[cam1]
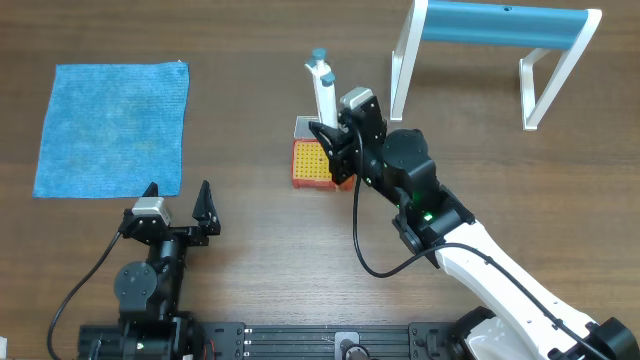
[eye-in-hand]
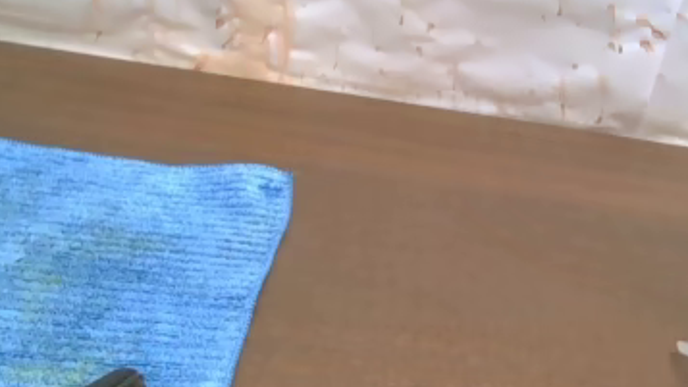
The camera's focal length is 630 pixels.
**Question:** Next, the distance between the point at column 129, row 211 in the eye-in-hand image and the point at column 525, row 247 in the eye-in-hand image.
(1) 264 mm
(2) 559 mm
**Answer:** (1) 264 mm

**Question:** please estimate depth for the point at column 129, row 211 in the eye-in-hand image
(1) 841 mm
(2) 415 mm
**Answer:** (2) 415 mm

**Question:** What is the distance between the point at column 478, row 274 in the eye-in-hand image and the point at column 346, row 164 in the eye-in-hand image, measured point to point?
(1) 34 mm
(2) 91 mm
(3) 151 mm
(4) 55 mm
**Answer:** (3) 151 mm

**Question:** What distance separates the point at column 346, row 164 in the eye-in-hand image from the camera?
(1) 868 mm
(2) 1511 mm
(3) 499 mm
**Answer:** (3) 499 mm

